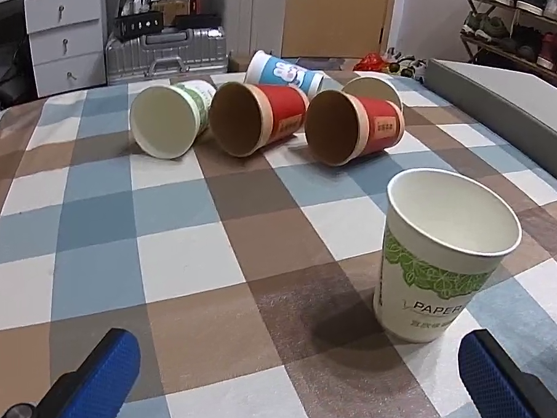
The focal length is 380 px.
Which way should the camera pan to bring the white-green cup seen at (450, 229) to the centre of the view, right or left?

right

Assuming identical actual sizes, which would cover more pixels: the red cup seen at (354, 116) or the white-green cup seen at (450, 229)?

the white-green cup

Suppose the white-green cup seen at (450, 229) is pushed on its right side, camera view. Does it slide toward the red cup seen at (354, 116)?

yes

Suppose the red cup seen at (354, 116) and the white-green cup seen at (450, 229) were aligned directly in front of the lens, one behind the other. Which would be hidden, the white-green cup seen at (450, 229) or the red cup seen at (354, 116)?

the red cup

